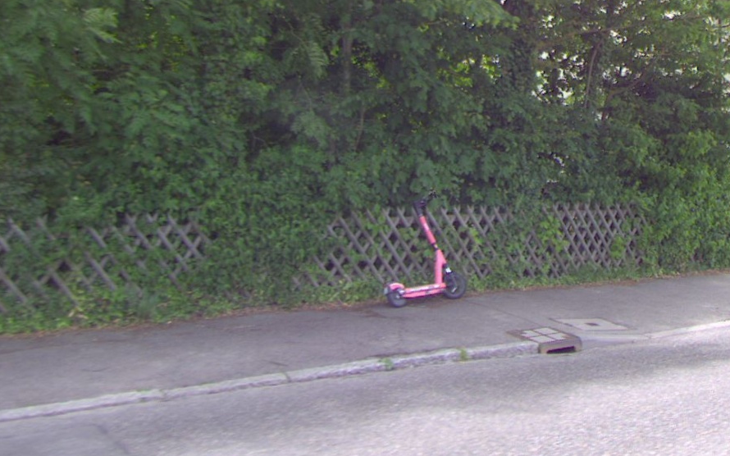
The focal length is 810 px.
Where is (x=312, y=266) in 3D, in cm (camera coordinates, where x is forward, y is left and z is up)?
(925, 56, -40)

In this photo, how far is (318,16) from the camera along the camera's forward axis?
9569 millimetres

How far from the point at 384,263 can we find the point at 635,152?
395 cm

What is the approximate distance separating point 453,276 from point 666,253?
13.0ft

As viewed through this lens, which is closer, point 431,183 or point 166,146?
point 166,146

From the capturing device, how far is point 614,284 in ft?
34.2

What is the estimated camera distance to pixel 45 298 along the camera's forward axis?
7976 mm

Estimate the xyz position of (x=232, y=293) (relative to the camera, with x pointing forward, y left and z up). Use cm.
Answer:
(883, 135, -64)

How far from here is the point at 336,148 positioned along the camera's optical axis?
32.9 feet

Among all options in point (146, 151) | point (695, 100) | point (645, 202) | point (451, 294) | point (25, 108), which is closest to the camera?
point (25, 108)

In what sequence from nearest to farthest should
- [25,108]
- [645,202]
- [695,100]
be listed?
1. [25,108]
2. [645,202]
3. [695,100]

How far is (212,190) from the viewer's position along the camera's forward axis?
8.68m

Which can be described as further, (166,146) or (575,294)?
(575,294)

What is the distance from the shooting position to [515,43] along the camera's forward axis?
10.4 metres

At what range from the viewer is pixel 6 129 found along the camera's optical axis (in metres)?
8.12

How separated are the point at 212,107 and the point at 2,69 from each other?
214 cm

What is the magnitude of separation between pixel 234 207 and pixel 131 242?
3.42ft

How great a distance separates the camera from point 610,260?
1128cm

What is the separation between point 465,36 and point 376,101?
4.67 ft

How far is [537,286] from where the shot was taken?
10140 millimetres

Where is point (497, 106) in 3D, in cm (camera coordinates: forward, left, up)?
(1028, -172, 151)

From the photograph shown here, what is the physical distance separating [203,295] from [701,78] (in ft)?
26.8
